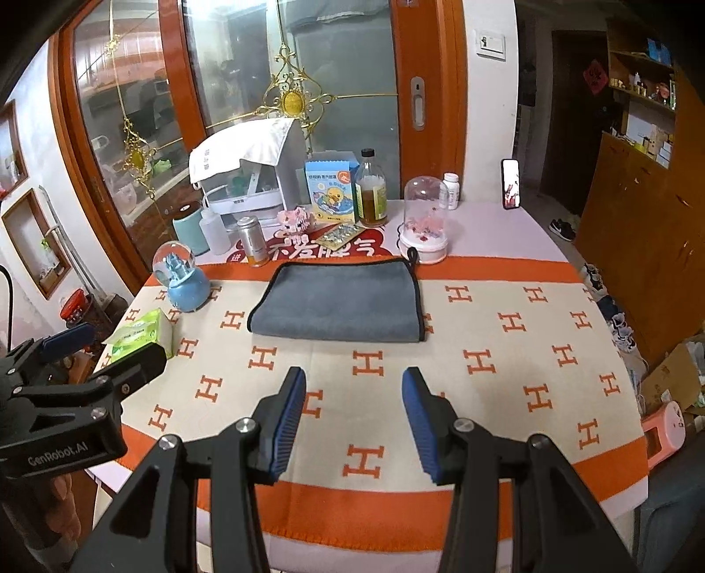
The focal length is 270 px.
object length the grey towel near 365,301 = 12 inches
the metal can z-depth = 21 inches
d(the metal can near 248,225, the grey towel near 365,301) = 12 inches
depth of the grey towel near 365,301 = 19 inches
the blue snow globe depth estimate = 18 inches
